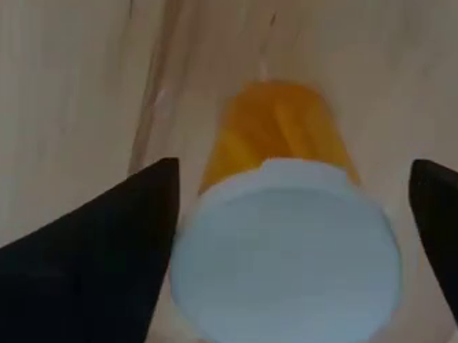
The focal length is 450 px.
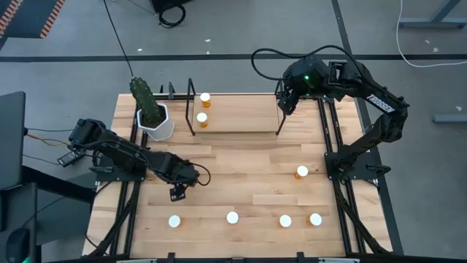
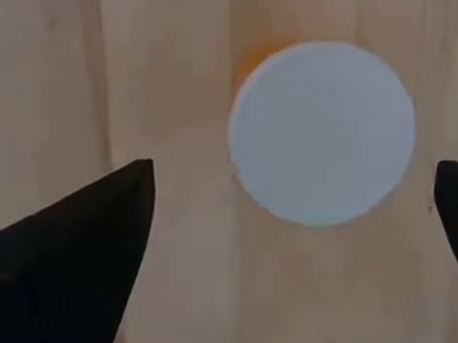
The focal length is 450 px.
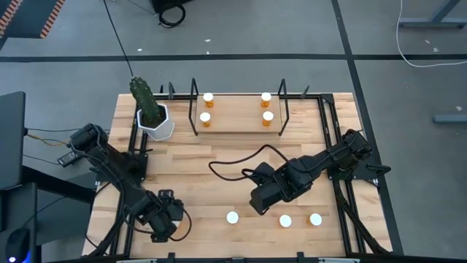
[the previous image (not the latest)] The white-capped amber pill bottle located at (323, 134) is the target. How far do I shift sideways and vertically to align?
right 5 mm / up 11 mm
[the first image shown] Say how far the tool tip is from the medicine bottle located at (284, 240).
30 mm
